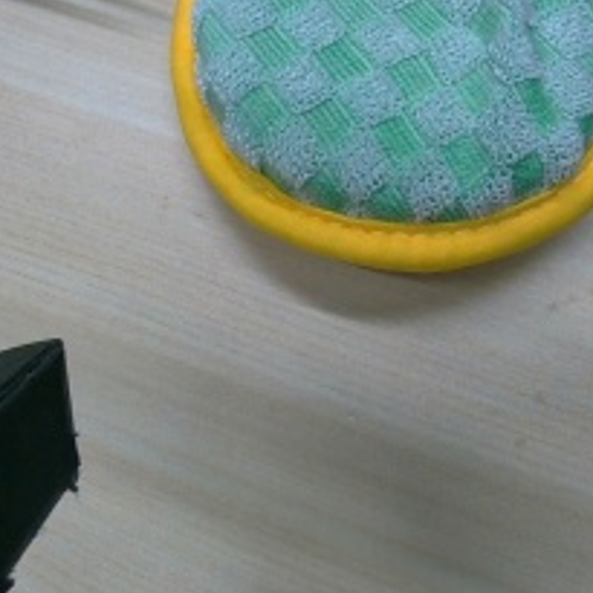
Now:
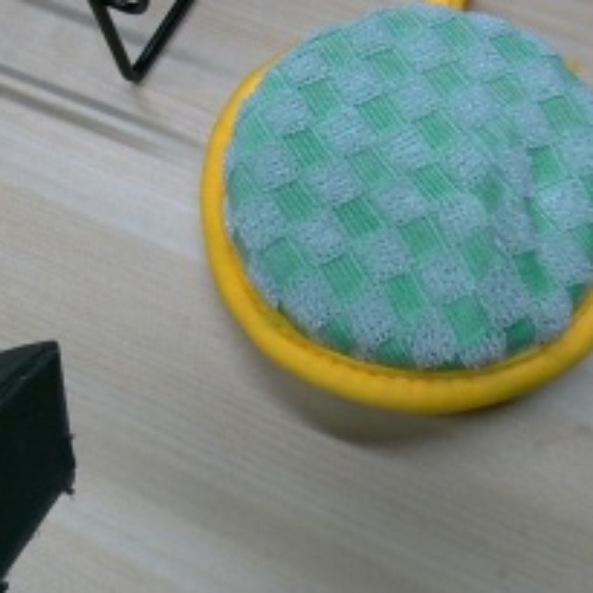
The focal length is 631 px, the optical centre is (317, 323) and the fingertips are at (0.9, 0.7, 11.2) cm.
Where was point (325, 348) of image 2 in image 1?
[313, 207]
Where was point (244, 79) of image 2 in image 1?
out of view
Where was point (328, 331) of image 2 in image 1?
[315, 184]
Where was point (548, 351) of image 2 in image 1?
[559, 194]
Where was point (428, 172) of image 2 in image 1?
[417, 8]
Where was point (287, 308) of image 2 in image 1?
[269, 162]
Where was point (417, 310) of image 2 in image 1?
[412, 154]
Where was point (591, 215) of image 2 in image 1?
out of view
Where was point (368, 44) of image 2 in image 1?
out of view
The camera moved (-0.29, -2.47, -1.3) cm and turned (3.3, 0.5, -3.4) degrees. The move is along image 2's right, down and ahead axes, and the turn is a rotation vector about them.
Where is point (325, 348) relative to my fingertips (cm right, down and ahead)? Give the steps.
Same point in image 1: (313, 207)
Lens distortion: small
Corrected for the turn = (313, 207) rotated by (-3.3, -0.5, 3.4) degrees = (313, 244)
Disparity in y = 244 - 348 = -104 px
Pixels from centre = 244 - 323 = -79 px
Depth = (focal length * move down - pixels from centre * move ahead) / disparity = (631 * (-2.47) - (-79) * (-1.3)) / (-104) = (-1558.57 - 102.7) / (-104) = -1661.27 / (-104) = 16.0 cm
Right of the camera = (x - centre x) * depth / focal length = (325 - 317) * 16.0 / 631 = 0.2 cm
Down from the camera = (y - centre y) * depth / focal length = (348 - 323) * 16.0 / 631 = 0.6 cm
From the fingertips = (right, down, depth) - fingertips = (0.2, 0.6, 16.0) - (0.9, 0.7, 11.2) = (-0.7, -0.1, 4.8) cm
Between the fingers? no
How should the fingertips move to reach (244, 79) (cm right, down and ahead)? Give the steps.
Same point in image 1: out of view, so can't triangulate
Depth by eye ≈ 18.9 cm
Right of the camera = (x - centre x) * depth / focal length = (244 - 317) * 18.9 / 631 = -2.2 cm
Down from the camera = (y - centre y) * depth / focal length = (79 - 323) * 18.9 / 631 = -7.3 cm
From the fingertips = (right, down, depth) - fingertips = (-2.2, -7.3, 18.9) - (0.9, 0.7, 11.2) = (-3.1, -8.0, 7.7) cm
Between the fingers? no
